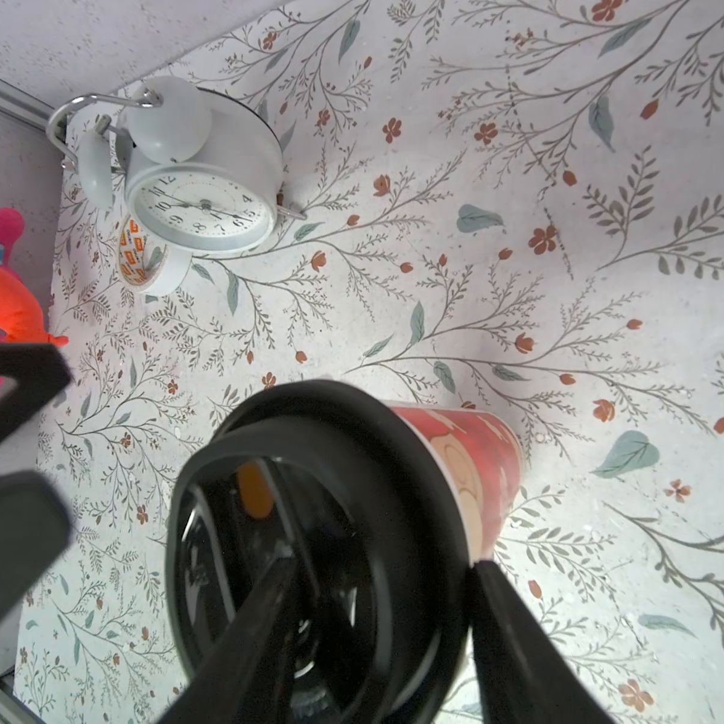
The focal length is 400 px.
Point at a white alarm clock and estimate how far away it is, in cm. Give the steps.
Location: (198, 152)
Edges: (89, 198), (274, 134)
Apparent size = √((274 − 89)² + (198 − 134)²) = 196 px
Real size ≈ 13.1 cm
Depth = focal length × real size / apparent size = 400 × 13.1 / 196 = 26.7 cm
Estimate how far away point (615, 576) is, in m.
0.22
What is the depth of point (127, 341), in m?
0.45
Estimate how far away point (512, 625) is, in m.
0.07
